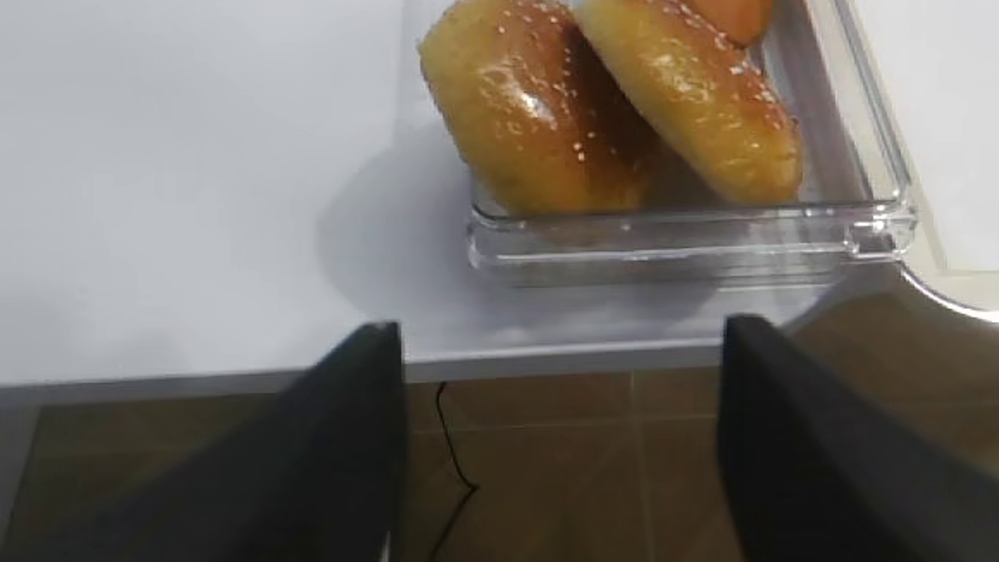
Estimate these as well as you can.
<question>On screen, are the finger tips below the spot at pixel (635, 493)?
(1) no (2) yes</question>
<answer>1</answer>
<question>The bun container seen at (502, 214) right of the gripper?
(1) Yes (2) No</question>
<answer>2</answer>
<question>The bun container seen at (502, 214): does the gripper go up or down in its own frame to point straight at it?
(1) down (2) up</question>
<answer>1</answer>
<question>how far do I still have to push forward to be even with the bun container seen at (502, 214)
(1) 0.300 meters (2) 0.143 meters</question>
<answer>2</answer>
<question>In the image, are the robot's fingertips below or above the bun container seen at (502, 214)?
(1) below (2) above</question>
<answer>1</answer>
